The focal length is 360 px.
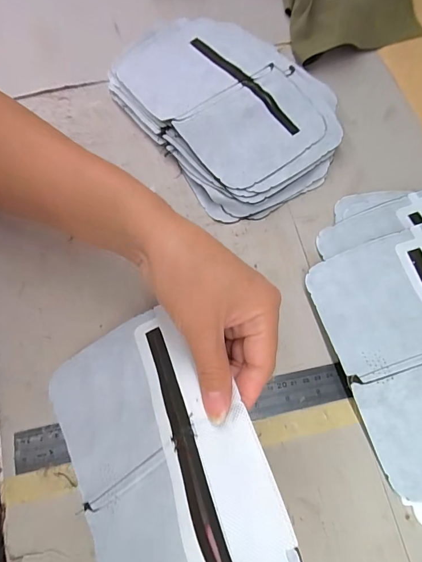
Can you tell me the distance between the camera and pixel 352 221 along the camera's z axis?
338mm

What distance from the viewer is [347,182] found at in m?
0.361

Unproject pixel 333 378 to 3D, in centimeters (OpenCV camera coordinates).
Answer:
(10.0, 8.0, 28.7)

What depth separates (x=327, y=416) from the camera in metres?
0.274

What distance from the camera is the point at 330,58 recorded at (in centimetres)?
42.0

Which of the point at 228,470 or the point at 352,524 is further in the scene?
the point at 352,524

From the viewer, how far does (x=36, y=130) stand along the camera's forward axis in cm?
24.6

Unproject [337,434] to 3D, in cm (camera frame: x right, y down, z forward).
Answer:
(9.7, 11.9, 26.8)

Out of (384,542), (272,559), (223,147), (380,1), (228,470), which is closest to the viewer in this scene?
(272,559)

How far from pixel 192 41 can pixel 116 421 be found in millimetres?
381

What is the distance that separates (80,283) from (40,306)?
0.121 feet

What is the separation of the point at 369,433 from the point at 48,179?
29.0 cm

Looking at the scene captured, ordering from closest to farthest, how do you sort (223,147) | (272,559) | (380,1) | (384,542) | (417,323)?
1. (272,559)
2. (384,542)
3. (417,323)
4. (223,147)
5. (380,1)

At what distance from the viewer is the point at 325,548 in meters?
0.238

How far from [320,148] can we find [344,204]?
0.197 feet

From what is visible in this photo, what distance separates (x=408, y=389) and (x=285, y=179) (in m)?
0.209

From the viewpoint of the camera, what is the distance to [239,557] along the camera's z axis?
0.535ft

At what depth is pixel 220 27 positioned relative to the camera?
41.9 centimetres

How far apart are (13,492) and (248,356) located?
0.627 feet

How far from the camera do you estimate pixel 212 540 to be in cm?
16.9

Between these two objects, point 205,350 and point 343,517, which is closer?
point 205,350

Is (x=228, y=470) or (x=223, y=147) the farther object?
(x=223, y=147)

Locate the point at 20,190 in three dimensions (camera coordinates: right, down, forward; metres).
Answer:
(-0.133, -0.062, 0.262)
